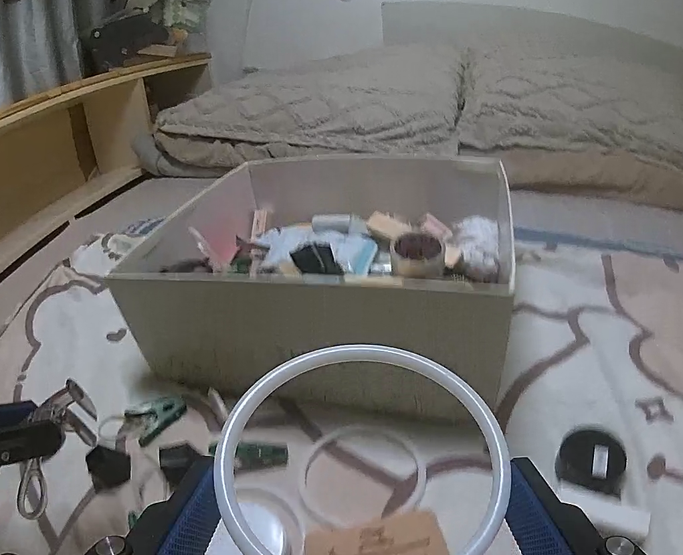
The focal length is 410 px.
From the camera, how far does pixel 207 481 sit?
0.091 meters

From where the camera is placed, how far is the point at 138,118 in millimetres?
963

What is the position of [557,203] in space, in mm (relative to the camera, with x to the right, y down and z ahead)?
(382, -148, 665)

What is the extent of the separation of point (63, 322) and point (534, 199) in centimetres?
76.1

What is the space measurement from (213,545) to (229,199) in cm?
37.3

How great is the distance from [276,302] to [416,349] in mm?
90

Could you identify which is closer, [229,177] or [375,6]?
[229,177]

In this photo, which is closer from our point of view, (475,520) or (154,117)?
(475,520)

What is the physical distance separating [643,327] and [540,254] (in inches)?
5.66

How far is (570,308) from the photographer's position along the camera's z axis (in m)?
0.356

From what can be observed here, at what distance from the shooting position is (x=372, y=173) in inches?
18.06

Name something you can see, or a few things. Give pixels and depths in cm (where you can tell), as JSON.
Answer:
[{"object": "shoe box", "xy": [321, 328], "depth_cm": 25.4}, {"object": "white ring", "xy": [361, 474]}]

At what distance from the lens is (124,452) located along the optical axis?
26.4 centimetres

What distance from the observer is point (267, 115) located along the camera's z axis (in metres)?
0.863

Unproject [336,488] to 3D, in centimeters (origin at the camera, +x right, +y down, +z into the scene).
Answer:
(-0.4, 12.8, 23.0)

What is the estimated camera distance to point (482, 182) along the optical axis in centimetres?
42.1

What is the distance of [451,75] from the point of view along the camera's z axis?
84.5 cm

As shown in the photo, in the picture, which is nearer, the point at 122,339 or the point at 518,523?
the point at 518,523
